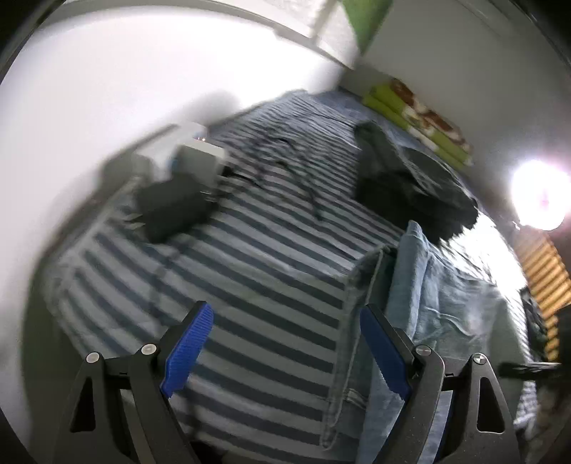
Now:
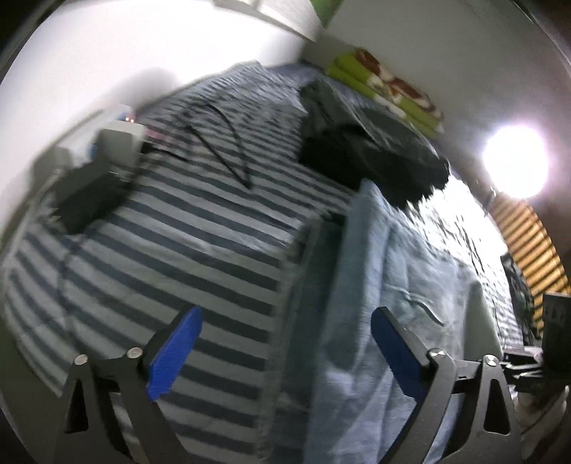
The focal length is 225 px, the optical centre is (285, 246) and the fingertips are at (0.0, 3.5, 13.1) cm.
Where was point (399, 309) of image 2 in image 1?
[431, 326]
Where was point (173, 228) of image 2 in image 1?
[260, 251]
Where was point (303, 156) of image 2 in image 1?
[358, 194]
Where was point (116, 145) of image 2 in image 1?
[197, 164]
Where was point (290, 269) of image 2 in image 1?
[351, 291]
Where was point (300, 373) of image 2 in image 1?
[362, 374]
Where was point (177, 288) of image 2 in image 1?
[267, 304]
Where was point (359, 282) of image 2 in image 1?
[406, 304]
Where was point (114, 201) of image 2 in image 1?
[196, 218]
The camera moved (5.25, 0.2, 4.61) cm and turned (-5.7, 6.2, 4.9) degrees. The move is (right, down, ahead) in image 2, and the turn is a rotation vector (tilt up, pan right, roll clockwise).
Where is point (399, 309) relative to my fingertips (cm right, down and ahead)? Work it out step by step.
Same point in image 1: (431, 326)
Lens distortion: too large to triangulate
Depth by eye ≈ 19.3 cm
Right of the camera ≈ 11.2 cm
Down from the camera ≈ 6.2 cm
Offset = (right, down, depth) − fingertips = (11.2, 6.2, 19.3) − (0.0, 3.5, 13.1) = (11.2, 2.7, 6.2) cm
If I closed now, would that point be between the fingertips? no
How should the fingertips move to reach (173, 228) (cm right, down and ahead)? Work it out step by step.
Same point in image 1: (260, 251)
Lens distortion: too large to triangulate
Depth by eye ≈ 19.5 cm
Right of the camera ≈ -10.7 cm
Down from the camera ≈ -1.7 cm
Offset = (right, down, depth) − fingertips = (-10.7, -1.7, 19.5) − (0.0, 3.5, 13.1) = (-10.7, -5.2, 6.4) cm
If I closed now, would that point be between the fingertips? no
